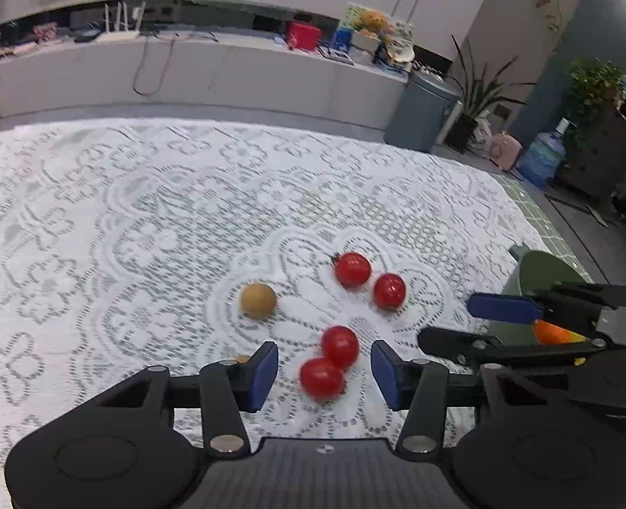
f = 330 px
For this image, is point (x=126, y=428) less than 0.03 m away from the camera? No.
From this vantage point, how far off is point (x=217, y=292), in m? 0.254 m.
Compare the depth of point (x=105, y=314) and point (x=103, y=386); which is closer to the camera? Point (x=103, y=386).
Say whether point (x=340, y=339) sits closer to the lens than point (x=244, y=66) does. Yes.
